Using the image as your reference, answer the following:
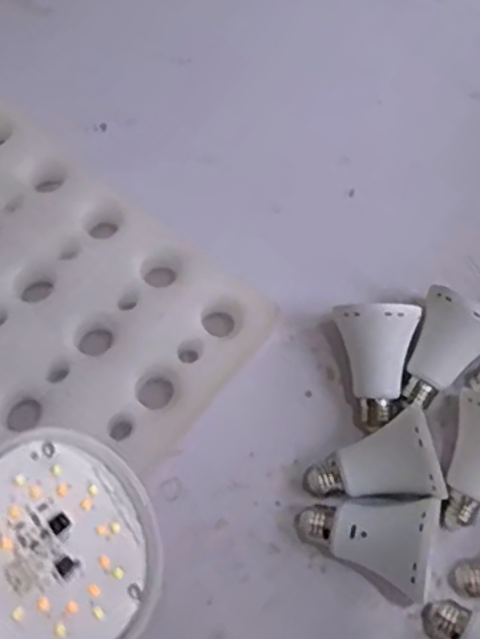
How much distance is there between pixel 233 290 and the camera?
58.1cm

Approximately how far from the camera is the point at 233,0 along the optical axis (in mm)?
713

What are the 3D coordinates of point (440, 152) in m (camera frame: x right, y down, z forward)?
(0.178, -0.149, 0.660)

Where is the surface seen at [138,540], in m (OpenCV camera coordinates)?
(-0.031, 0.068, 0.253)

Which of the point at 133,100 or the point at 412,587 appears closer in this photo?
the point at 412,587

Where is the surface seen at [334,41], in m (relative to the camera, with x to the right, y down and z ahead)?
(0.089, -0.262, 0.697)

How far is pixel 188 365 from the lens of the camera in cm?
56.1

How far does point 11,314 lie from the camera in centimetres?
57.2

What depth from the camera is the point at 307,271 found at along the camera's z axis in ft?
2.07

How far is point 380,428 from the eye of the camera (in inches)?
21.64

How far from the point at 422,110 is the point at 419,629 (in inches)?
16.46

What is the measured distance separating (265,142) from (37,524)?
48.4 centimetres

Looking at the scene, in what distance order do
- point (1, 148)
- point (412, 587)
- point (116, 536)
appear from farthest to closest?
point (1, 148)
point (412, 587)
point (116, 536)

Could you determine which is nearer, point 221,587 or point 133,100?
point 221,587

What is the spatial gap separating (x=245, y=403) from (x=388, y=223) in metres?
0.19

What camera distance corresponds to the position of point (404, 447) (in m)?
0.54

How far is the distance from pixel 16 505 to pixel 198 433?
0.35 meters

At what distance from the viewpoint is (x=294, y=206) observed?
0.64 meters

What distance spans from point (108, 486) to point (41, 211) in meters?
0.39

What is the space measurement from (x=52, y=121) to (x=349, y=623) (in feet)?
1.49

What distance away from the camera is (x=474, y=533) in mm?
547

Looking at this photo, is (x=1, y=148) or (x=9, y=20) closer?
(x=1, y=148)

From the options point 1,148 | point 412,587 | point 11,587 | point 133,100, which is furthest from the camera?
point 133,100
